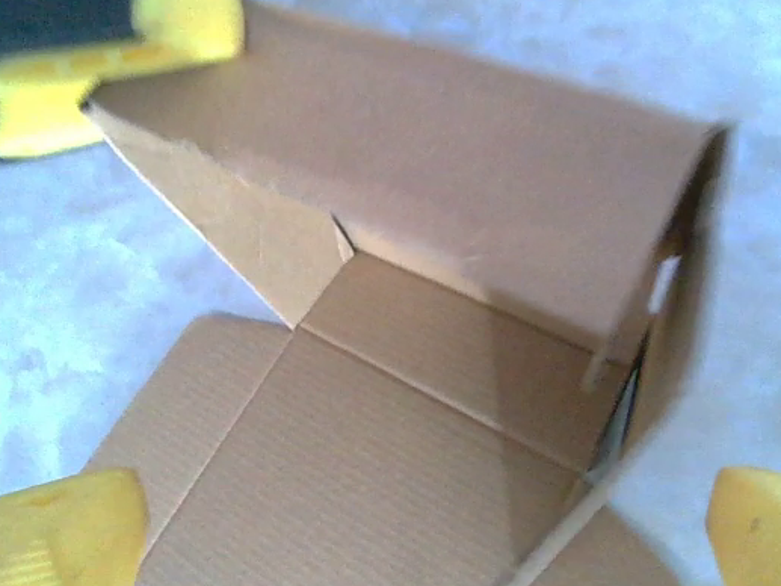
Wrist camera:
* **finger alignment to the paper box at pixel (441, 207):** 3 mm right, then 32 mm up
